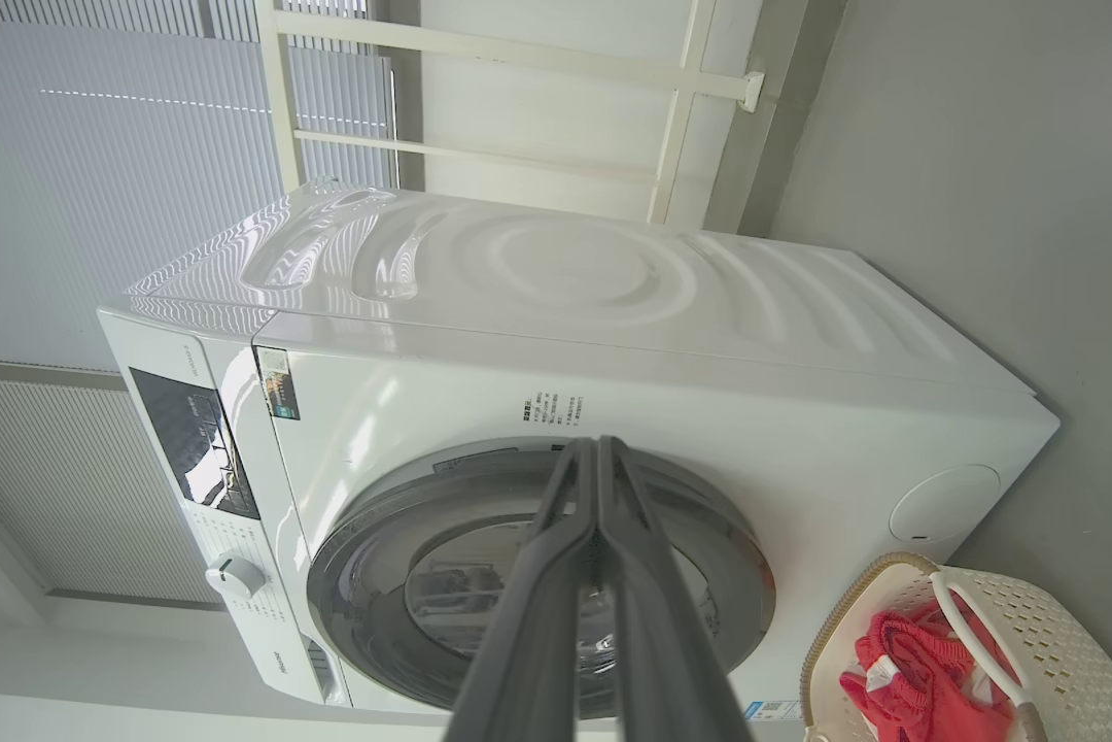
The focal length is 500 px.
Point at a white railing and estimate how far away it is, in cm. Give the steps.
Pixel: (679, 78)
Opposite edges: (272, 111), (689, 111)
Size in the image = 689 - 272 = 417 px
True size ~ 83.4 cm
Distance = focal length * true size / size in the image = 500 * 83.4 / 417 = 100.0 cm
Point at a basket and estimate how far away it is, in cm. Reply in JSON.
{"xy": [1077, 702], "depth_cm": 32.1}
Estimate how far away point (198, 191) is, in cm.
120.4
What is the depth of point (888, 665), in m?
0.448
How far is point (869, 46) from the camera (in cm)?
77.9
